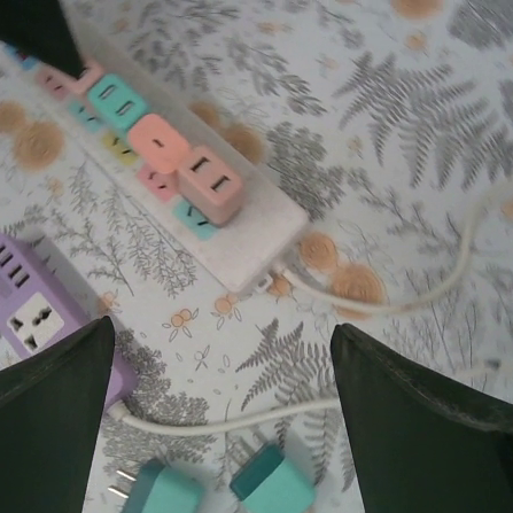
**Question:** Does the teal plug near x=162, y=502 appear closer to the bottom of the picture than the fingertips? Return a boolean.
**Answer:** True

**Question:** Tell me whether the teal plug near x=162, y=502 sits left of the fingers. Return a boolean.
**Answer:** True

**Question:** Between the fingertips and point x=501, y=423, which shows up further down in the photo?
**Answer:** Point x=501, y=423

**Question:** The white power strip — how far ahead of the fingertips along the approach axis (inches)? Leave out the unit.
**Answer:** 5.3

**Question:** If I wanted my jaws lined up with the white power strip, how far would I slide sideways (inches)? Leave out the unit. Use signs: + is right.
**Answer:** 0.4

